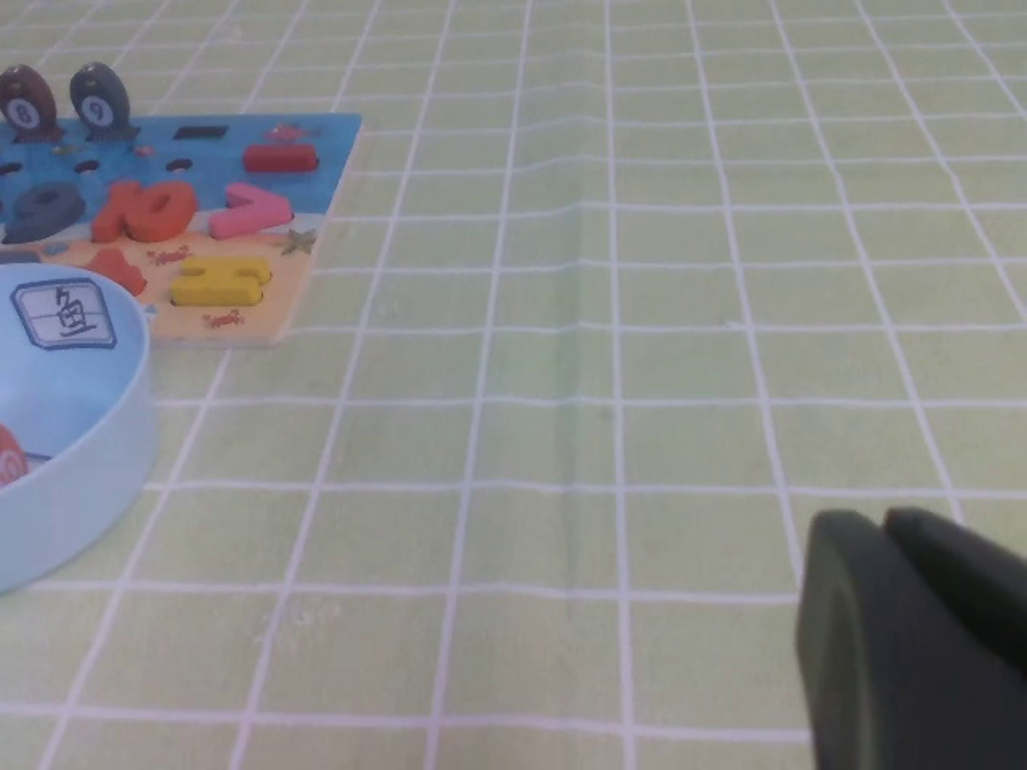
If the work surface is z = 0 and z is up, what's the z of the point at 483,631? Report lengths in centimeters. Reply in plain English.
It's 0.0 cm up.

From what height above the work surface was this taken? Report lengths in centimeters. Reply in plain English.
It's 22.1 cm up.

